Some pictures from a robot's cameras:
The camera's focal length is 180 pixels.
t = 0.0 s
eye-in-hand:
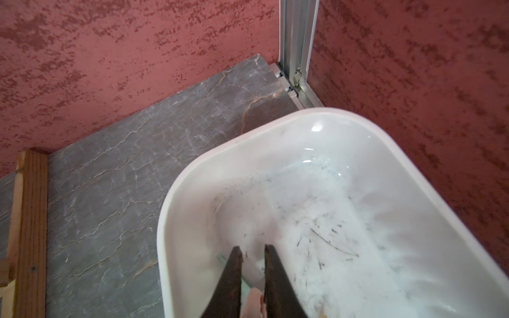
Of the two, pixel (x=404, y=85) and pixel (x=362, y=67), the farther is pixel (x=362, y=67).
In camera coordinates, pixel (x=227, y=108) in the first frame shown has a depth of 23.2 cm.
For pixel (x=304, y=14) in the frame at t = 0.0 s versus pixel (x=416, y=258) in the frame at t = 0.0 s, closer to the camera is pixel (x=416, y=258) in the frame at t = 0.0 s.
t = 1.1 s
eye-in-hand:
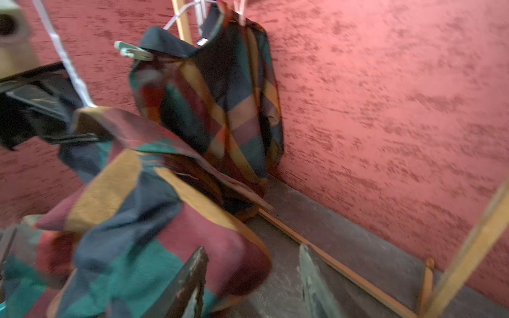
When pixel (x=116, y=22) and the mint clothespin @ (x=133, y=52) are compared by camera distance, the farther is pixel (x=116, y=22).
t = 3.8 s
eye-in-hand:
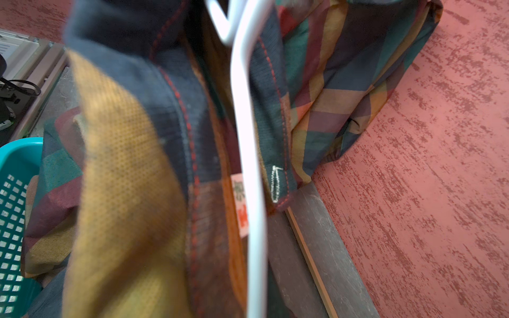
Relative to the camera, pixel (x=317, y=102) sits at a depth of 41.9 cm.
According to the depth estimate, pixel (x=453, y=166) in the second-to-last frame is 30.9 cm from the camera.
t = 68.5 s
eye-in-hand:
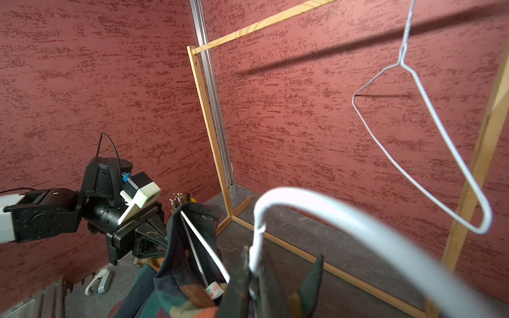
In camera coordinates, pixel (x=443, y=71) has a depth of 33.6 cm.
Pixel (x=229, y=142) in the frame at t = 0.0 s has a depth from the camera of 13.5 cm.
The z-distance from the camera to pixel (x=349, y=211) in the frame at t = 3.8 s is 51.9 cm.
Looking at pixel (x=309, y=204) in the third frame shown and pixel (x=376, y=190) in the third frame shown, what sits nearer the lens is pixel (x=376, y=190) in the third frame shown.
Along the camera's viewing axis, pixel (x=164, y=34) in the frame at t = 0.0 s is 19.0 cm out.
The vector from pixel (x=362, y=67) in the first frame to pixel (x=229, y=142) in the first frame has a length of 15.1 cm.
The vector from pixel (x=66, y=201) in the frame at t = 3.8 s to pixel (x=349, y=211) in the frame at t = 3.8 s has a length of 59.9 cm.
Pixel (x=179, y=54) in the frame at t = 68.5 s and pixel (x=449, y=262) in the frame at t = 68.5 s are 96.3 cm apart.
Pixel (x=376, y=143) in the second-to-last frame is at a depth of 45.8 cm.
